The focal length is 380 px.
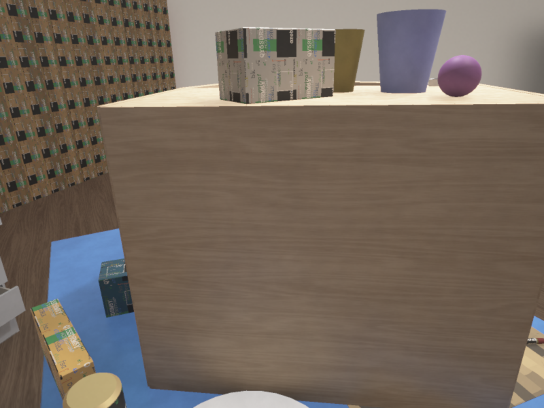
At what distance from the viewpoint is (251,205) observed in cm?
41.8

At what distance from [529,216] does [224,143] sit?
0.321 m

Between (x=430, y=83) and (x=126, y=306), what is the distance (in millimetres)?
636

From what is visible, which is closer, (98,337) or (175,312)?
(175,312)

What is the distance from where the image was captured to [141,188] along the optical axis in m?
0.426

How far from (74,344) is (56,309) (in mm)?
100

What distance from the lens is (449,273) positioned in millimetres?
419

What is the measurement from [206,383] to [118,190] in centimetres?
28.9

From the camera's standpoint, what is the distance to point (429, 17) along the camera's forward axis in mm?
428

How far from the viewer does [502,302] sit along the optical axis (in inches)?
16.71

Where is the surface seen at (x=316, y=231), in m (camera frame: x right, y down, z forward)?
(0.049, 0.030, 0.420)

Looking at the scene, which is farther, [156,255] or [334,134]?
[156,255]

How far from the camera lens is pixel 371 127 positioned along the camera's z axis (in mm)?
373

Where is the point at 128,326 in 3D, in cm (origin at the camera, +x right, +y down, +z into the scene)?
(-25.1, 21.4, 66.6)

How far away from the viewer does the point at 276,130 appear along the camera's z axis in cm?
38.5

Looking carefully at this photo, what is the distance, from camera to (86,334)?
64.6 cm

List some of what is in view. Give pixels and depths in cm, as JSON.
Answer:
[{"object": "box", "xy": [61, 346], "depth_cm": 49.2}, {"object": "cup", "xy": [407, 48], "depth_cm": 44.3}, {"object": "ball", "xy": [459, 76], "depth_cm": 39.0}]

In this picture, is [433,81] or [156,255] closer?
[156,255]
